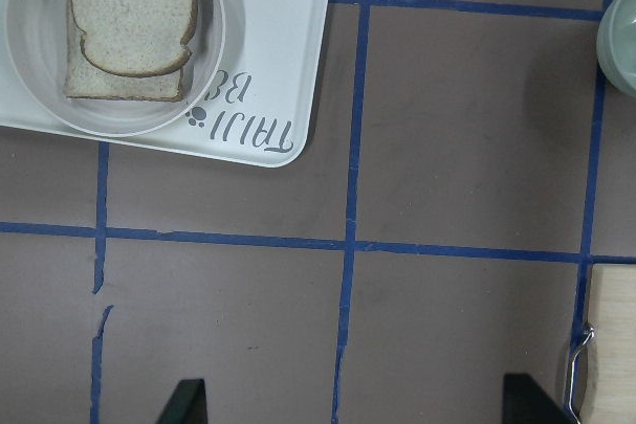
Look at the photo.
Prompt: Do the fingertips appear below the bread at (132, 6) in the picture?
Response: Yes.

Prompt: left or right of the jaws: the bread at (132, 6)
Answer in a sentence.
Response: To line up with the bread at (132, 6), the gripper must shift left.

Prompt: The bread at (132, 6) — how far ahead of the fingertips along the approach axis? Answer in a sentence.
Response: Depth-wise, along the approach, the bread at (132, 6) lies in front of the fingers by 28.4 cm.

